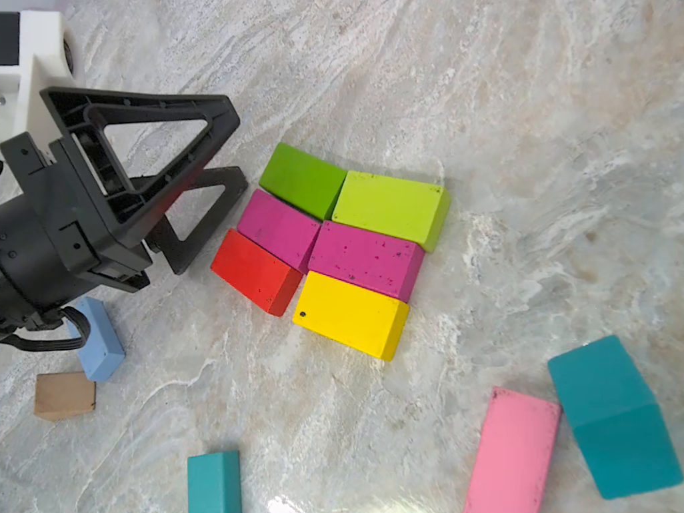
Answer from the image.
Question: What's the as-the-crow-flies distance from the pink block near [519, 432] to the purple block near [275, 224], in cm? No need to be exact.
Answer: 18 cm

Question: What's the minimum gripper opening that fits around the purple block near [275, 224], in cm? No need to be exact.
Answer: 3 cm

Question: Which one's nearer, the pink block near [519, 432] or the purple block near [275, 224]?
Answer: the pink block

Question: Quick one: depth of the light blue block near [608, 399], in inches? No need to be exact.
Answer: 7 in

